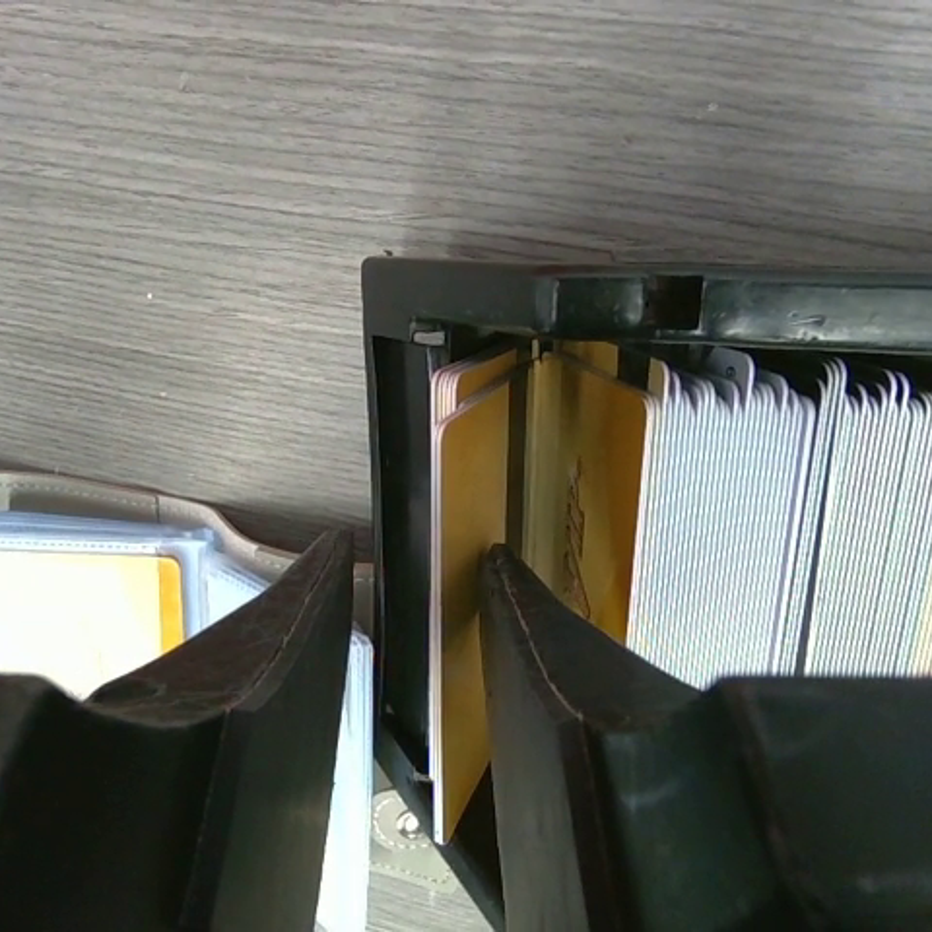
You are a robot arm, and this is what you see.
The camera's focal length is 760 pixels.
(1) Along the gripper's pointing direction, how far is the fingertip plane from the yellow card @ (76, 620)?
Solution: 17 millimeters
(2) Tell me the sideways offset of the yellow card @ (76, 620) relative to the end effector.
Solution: left by 92 millimeters
